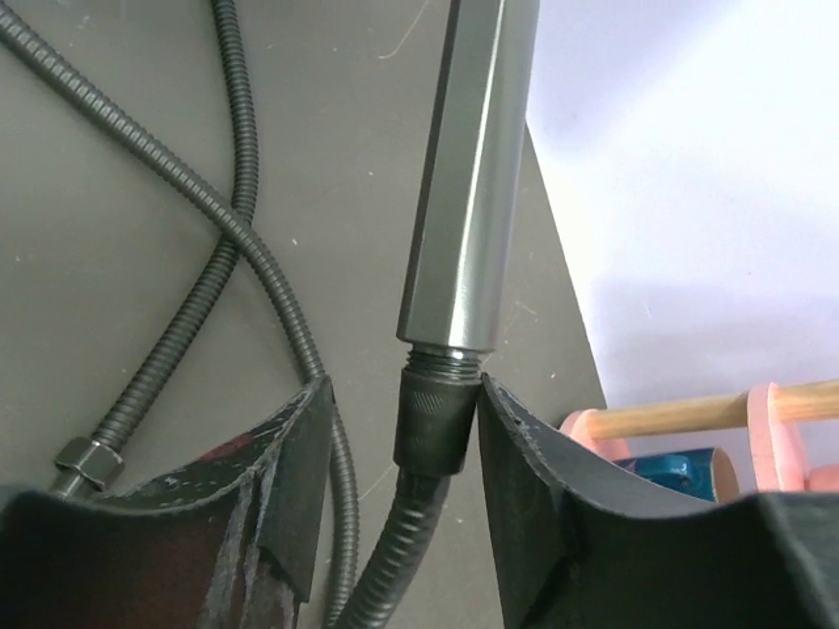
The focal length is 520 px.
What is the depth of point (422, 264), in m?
0.137
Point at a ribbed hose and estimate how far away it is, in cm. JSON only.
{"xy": [400, 549], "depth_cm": 13.7}
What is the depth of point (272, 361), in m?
0.298
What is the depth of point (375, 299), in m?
0.376
